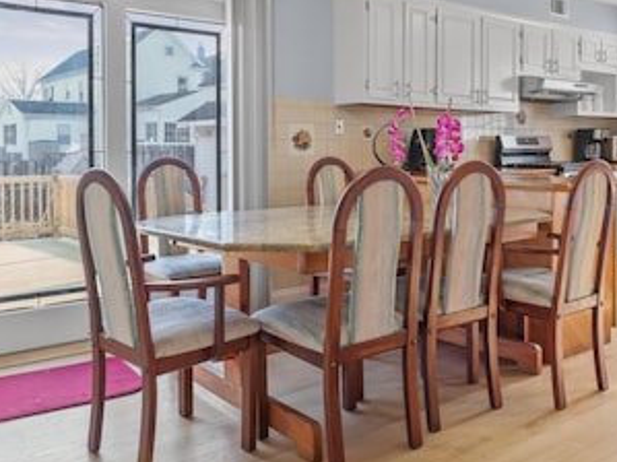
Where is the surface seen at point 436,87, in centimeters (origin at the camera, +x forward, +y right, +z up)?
(489, 97, 111)

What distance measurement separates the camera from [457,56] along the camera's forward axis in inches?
196

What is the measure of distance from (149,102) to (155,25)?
481mm

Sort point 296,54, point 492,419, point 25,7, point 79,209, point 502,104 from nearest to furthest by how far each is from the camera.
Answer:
point 79,209 → point 492,419 → point 25,7 → point 296,54 → point 502,104

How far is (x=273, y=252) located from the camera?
7.50 ft

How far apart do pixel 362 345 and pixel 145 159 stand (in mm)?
2205

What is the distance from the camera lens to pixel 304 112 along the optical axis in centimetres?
451

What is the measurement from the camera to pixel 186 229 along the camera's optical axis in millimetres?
2714

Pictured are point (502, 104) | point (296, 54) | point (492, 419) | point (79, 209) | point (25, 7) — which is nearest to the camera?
point (79, 209)

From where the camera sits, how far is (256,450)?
2.43 metres

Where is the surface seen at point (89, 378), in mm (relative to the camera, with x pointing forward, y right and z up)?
(3145, -1033, -681)

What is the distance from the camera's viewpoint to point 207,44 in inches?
164

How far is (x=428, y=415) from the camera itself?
8.58 ft

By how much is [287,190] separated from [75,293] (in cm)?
153

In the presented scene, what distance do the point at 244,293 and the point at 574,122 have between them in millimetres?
5076

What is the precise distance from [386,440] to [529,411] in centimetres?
68

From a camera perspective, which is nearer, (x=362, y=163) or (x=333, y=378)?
(x=333, y=378)

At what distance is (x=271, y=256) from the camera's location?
7.68 ft

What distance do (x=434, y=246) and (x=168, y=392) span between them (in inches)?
55.6

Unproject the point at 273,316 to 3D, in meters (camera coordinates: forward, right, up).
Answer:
(2.46, -0.13, -0.31)

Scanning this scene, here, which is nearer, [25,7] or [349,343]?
[349,343]

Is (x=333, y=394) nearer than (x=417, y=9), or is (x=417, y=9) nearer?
(x=333, y=394)

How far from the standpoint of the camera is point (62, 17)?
11.4ft
